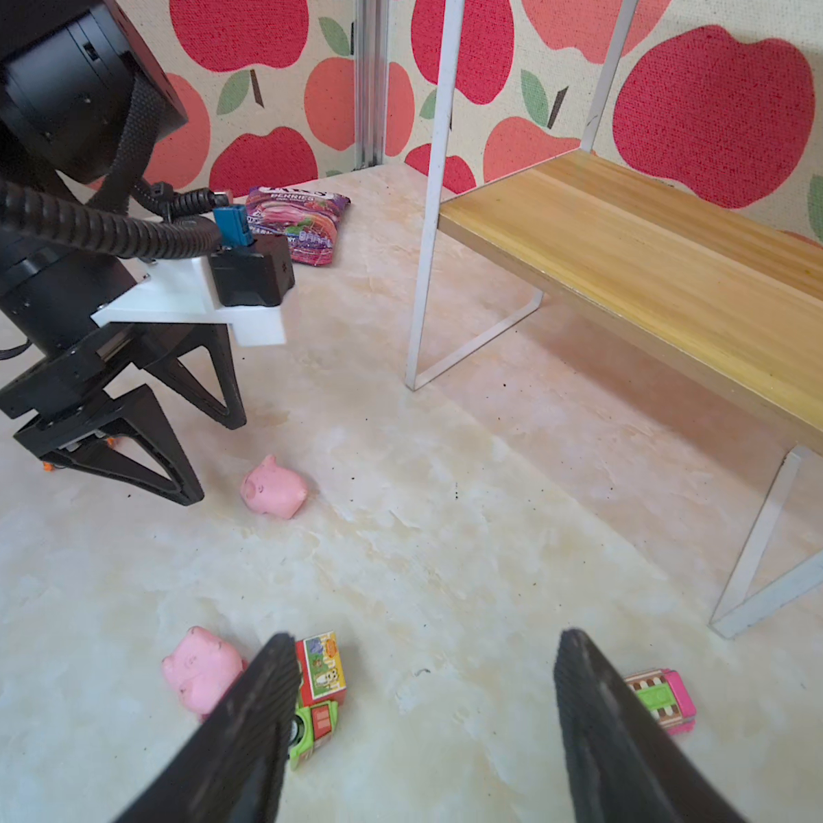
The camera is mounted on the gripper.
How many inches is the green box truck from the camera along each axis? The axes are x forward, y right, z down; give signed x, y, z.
(9.4, -2.1, 5.5)
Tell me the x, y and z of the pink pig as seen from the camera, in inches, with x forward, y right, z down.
(12.7, -4.2, 2.5)
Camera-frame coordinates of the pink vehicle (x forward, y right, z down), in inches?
(9.6, 4.9, 6.0)
